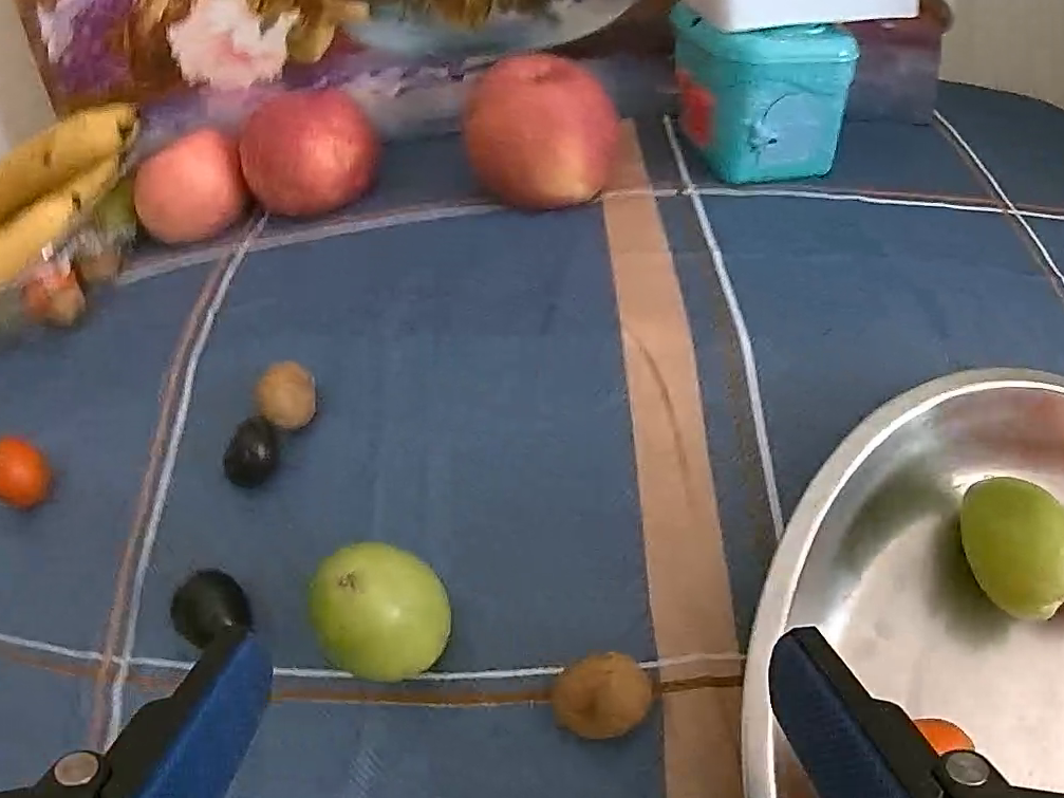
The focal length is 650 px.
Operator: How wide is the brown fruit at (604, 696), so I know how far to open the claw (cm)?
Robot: 2.9 centimeters.
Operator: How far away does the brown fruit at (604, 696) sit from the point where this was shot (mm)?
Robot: 163 millimeters.
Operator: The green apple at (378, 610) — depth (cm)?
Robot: 16.0 centimeters.
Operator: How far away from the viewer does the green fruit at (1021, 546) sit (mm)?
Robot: 151 millimeters.
